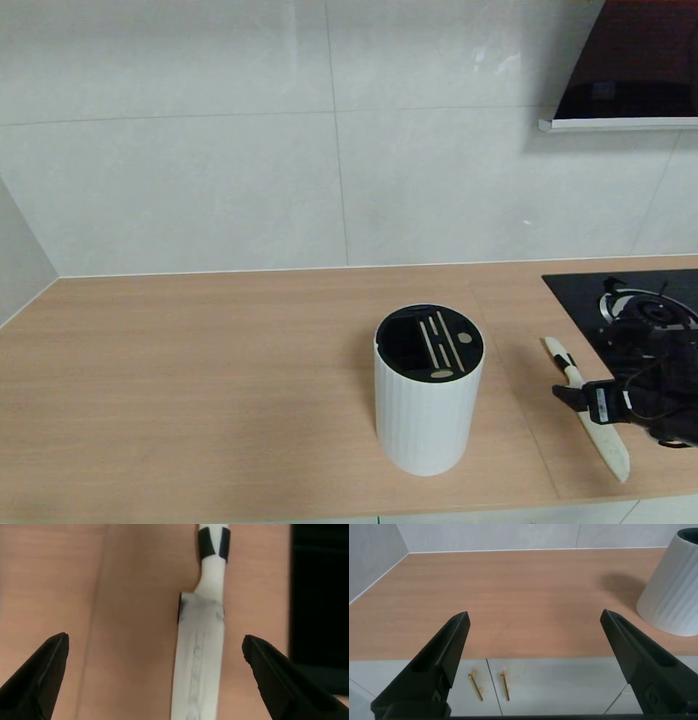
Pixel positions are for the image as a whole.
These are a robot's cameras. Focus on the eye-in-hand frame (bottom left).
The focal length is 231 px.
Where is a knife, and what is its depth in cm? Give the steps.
Location: (198, 682)
Edges: (177, 641), (222, 645)
Apparent size = sqrt((222 - 177)^2 + (645 - 641)^2) = 45 px
Physical size: about 4.5 cm
Depth = focal length * physical size / apparent size = 231 * 4.5 / 45 = 23.1 cm
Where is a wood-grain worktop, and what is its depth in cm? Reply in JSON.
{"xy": [128, 590], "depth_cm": 25.3}
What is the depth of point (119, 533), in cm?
26.8
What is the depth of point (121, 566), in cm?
25.9
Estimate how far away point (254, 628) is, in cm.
23.9
